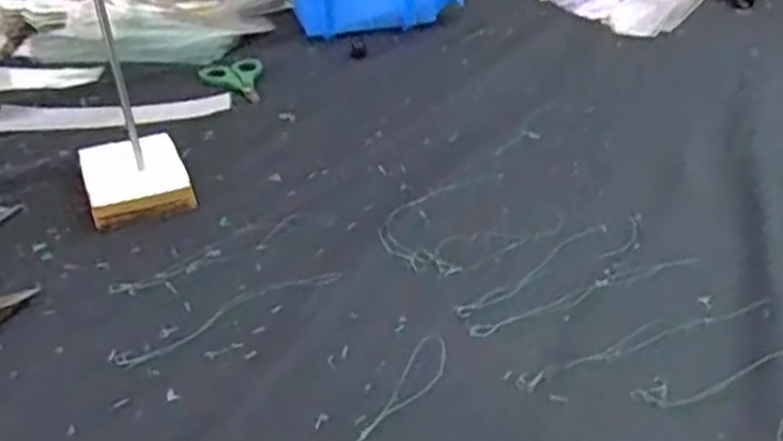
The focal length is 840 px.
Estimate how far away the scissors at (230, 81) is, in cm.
81.2
